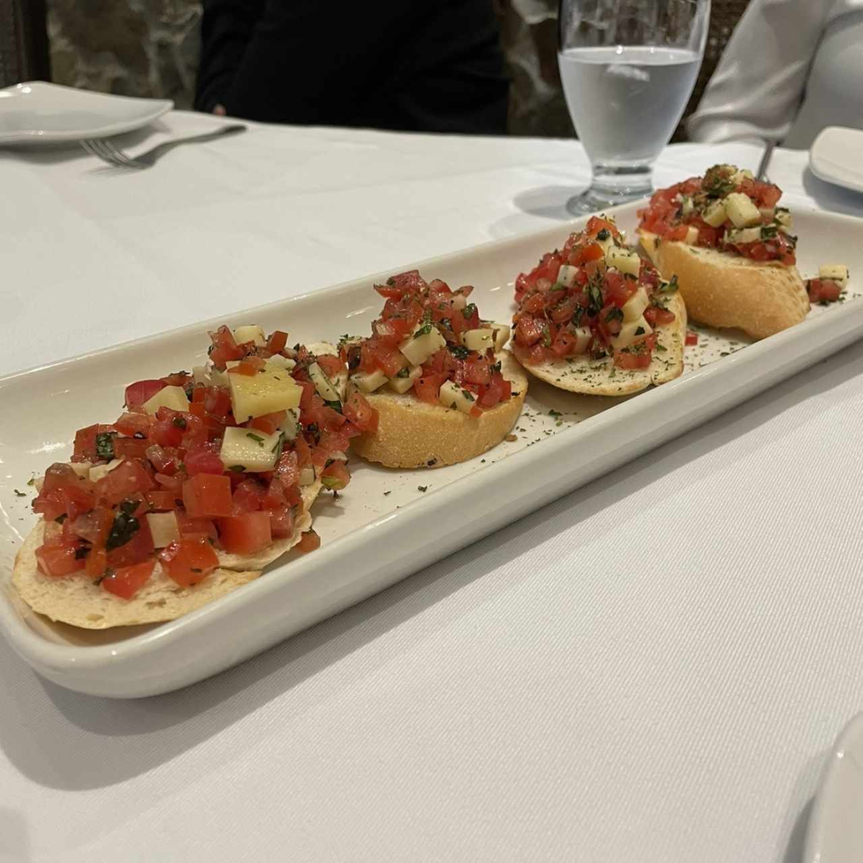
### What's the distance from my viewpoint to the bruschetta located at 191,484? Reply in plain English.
In this image, the depth of the bruschetta located at 191,484 is roughly 324 mm.

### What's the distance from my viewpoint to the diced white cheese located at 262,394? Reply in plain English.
In this image, the depth of the diced white cheese located at 262,394 is roughly 337 mm.

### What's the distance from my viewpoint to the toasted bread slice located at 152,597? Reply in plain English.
In this image, the depth of the toasted bread slice located at 152,597 is roughly 317 mm.

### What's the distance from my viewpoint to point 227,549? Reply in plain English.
In this image, the depth of point 227,549 is roughly 329 mm.

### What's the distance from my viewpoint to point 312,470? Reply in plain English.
In this image, the depth of point 312,470 is roughly 350 mm.

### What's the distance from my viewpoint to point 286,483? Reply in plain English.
In this image, the depth of point 286,483 is roughly 338 mm.

